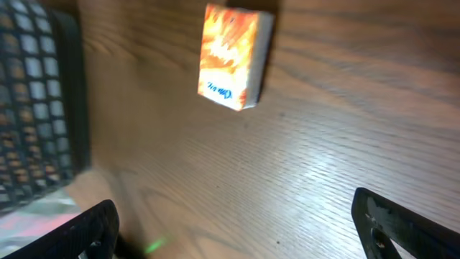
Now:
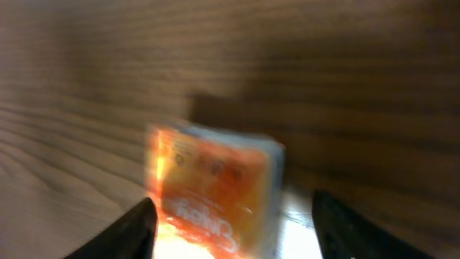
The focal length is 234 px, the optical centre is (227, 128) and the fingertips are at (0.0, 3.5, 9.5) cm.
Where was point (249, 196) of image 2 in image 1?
[247, 33]
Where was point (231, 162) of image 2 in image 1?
[240, 16]
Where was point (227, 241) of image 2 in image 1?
[235, 60]
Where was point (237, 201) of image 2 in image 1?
[241, 36]
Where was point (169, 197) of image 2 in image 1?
[209, 41]
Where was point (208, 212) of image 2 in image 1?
[227, 46]
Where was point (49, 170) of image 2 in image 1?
[137, 48]
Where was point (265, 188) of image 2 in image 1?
[255, 29]
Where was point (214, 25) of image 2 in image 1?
out of view
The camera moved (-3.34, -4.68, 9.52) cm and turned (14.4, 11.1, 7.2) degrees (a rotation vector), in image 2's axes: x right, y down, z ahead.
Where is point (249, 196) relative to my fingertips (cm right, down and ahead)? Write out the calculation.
Match in image 1: (247, 33)
Lens distortion: small
Corrected for the turn = (247, 33) rotated by (-14.4, -11.1, -7.2) degrees = (194, 97)
Parallax in y = 97 − 196 = -99 px
Pixels from centre = 97 − 128 = -31 px
Depth = (focal length × move down − pixels from centre × move ahead) ÷ parallax = (234 × (-4.68) − (-31) × 9.52) ÷ (-99) = (-1095.12 − (-295.12)) ÷ (-99) = -800 ÷ (-99) = 8.1 cm
Right of the camera = (x − centre x) × depth ÷ focal length = (249 − 227) × 8.1 ÷ 234 = 0.8 cm
Down from the camera = (y − centre y) × depth ÷ focal length = (196 − 128) × 8.1 ÷ 234 = 2.4 cm
From the fingertips = (right, down, depth) − fingertips = (0.8, 2.4, 8.1) − (0.0, 3.5, 9.5) = (0.8, -1.1, -1.4) cm
Is that point where the fingertips would close? maybe
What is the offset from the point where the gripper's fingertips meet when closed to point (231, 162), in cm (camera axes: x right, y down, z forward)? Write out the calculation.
Match in image 1: (240, 16)
Lens distortion: small
Corrected for the turn = (240, 16) rotated by (-14.4, -11.1, -7.2) degrees = (185, 83)
Parallax in y = 83 − 162 = -79 px
Pixels from centre = 83 − 128 = -45 px
Depth = (focal length × move down − pixels from centre × move ahead) ÷ parallax = (234 × (-4.68) − (-45) × 9.52) ÷ (-79) = (-1095.12 − (-428.4)) ÷ (-79) = -666.72 ÷ (-79) = 8.4 cm
Right of the camera = (x − centre x) × depth ÷ focal length = (231 − 227) × 8.4 ÷ 234 = 0.1 cm
Down from the camera = (y − centre y) × depth ÷ focal length = (162 − 128) × 8.4 ÷ 234 = 1.2 cm
From the fingertips = (right, down, depth) − fingertips = (0.1, 1.2, 8.4) − (0.0, 3.5, 9.5) = (0.1, -2.3, -1.1) cm
Is that point where the fingertips would close? no
